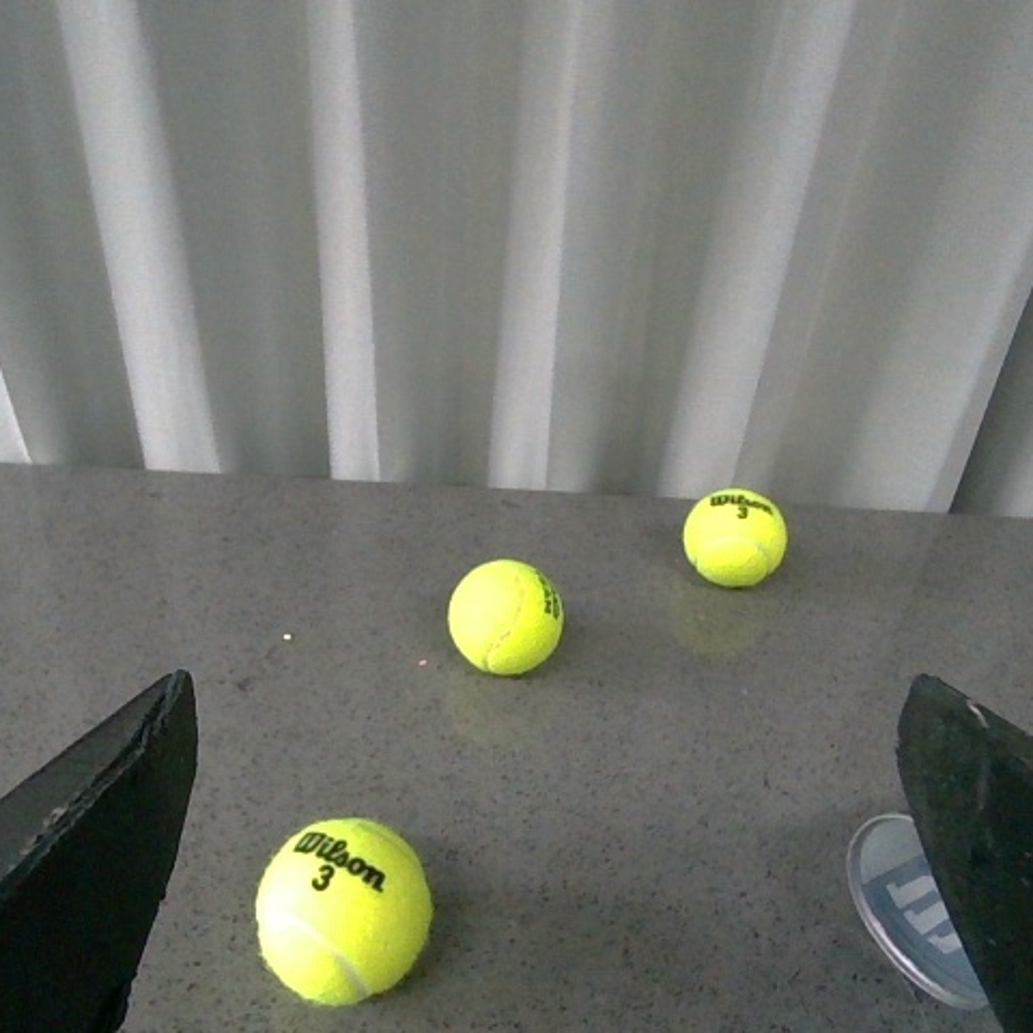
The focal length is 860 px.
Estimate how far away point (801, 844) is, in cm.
41.7
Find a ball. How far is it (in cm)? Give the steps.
Pixel: (345, 904)
Endpoints: (257, 911), (431, 911)
Span in pixels = 431 - 257 = 174 px
True span ≈ 6.6 cm
Depth = focal length * true span / span in pixels = 860 * 6.6 / 174 = 32.6 cm
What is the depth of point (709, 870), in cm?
40.0
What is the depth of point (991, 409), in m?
0.679
